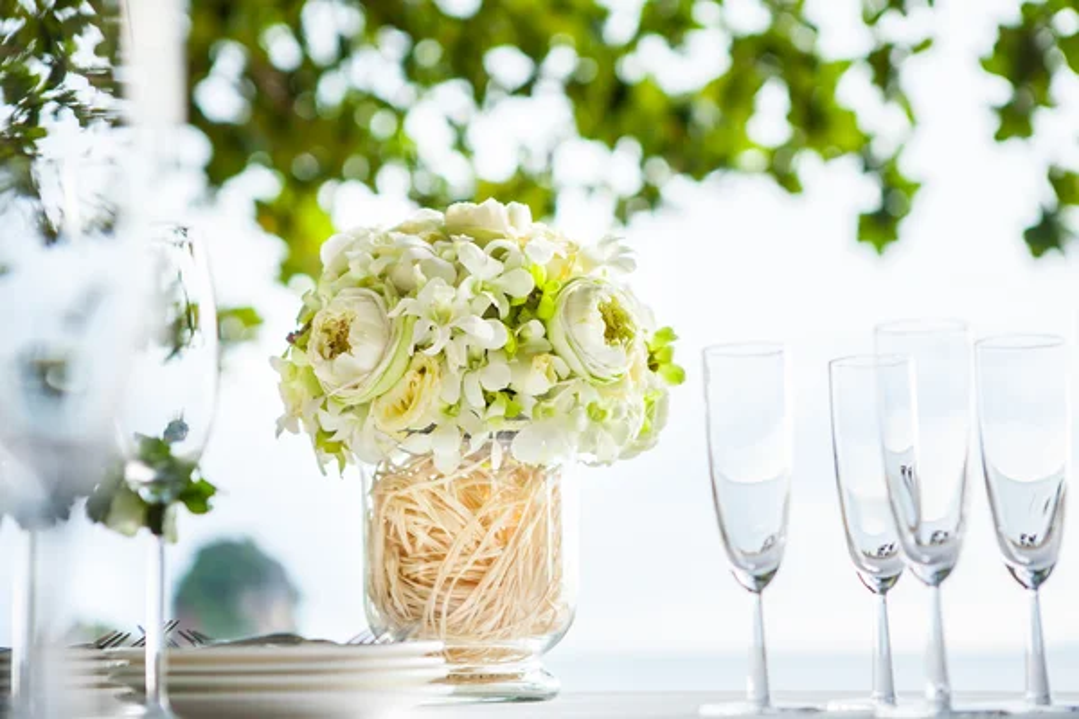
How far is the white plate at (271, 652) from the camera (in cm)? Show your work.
Opposite edges: (110, 657), (442, 646)
Actual size ≈ 19.0 cm
Apparent size = √((442 − 110)² + (657 − 646)²) = 332 px
Focal length ≈ 2670 px
Distance from the camera = focal length × actual size / apparent size = 2670 × 19.0 / 332 = 152.8 cm
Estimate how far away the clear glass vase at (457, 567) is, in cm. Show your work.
Opposite edges: (499, 436), (499, 700)
Actual size ≈ 17.3 cm
Apparent size = 700 − 436 = 264 px
Distance from the camera = focal length × actual size / apparent size = 2670 × 17.3 / 264 = 175.0 cm
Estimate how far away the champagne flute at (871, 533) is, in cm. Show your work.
Opposite edges: (865, 355), (865, 709)
Actual size ≈ 21.6 cm
Apparent size = 709 − 355 = 354 px
Distance from the camera = focal length × actual size / apparent size = 2670 × 21.6 / 354 = 162.9 cm
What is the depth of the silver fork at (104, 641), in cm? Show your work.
Opposite edges: (83, 644), (131, 633)
Actual size ≈ 3.0 cm
Apparent size = √((131 − 83)² + (644 − 633)²) = 49 px
Distance from the camera = focal length × actual size / apparent size = 2670 × 3.0 / 49 = 163.5 cm
